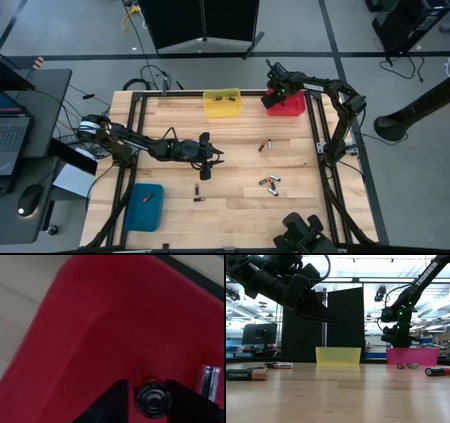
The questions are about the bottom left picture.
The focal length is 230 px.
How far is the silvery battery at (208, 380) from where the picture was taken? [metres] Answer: 0.130 metres
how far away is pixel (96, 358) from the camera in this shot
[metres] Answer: 0.135 metres
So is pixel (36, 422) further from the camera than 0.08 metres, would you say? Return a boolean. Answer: true
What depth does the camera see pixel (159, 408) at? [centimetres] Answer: 9.2 centimetres
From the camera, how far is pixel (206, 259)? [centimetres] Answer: 13.4 centimetres
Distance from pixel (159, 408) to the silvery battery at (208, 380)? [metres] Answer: 0.053 metres
